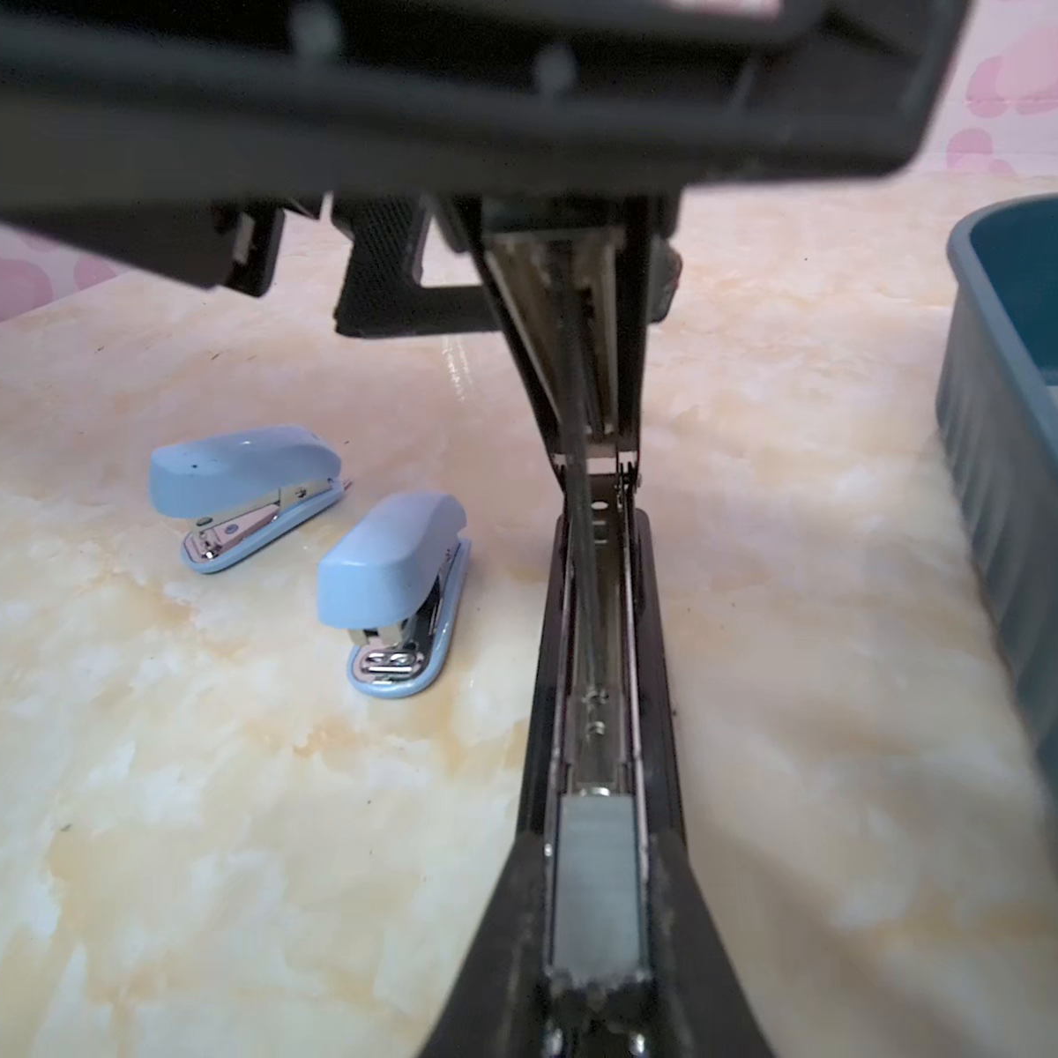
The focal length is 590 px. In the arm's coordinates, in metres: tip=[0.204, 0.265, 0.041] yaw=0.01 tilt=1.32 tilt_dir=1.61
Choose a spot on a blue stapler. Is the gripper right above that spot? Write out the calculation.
Blue stapler: pixel (245, 482)
Where the gripper would land: (608, 950)
Error right in the picture ≈ -0.119 m
Error up in the picture ≈ 0.128 m
Picture right, in the arm's axes = (cos(yaw), sin(yaw)) = (cos(0.01), sin(0.01)) = (1.000, 0.010)
Picture up, in the arm's axes = (-sin(yaw), cos(yaw)) = (-0.010, 1.000)
Move = error right * picture right + error up * picture up = -0.119 * (1.000, 0.010) + 0.128 * (-0.010, 1.000) = (-0.120, 0.127) m
Goal = tip + move = (0.204, 0.265) + (-0.120, 0.127) = (0.084, 0.392) m
Distance to move = sqrt((-0.120)^2 + 0.127^2) = 0.175 m
Lined up (within 0.02 m)? 0.175 >= 0.02, so no
